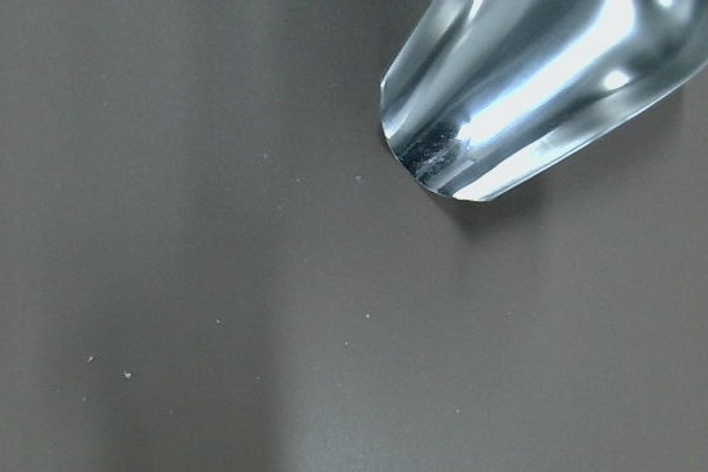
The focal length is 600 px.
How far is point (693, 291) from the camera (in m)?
0.275
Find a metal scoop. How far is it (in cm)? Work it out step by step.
Position in the image: (541, 92)
Edges: (380, 101), (659, 101)
Size in pixels = 659 - 380 = 279 px
Real size ~ 11.1 cm
Depth = focal length * real size / size in pixels = 600 * 11.1 / 279 = 23.9 cm
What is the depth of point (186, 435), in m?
0.296
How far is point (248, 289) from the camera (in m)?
0.286
